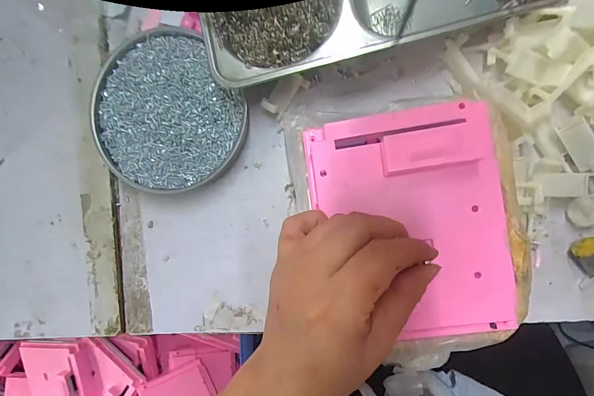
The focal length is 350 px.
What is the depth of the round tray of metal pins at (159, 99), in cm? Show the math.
Edge pixels: (168, 25), (168, 193)
Actual size ≈ 14.7 cm
Size in the image = 193 - 25 = 168 px
Distance from the camera = focal length × actual size / size in the image = 350 × 14.7 / 168 = 30.6 cm
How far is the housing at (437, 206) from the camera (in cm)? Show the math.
Edge pixels: (393, 111), (428, 337)
Actual size ≈ 15.9 cm
Size in the image = √((428 - 393)² + (337 - 111)²) = 229 px
Distance from the camera = focal length × actual size / size in the image = 350 × 15.9 / 229 = 24.3 cm
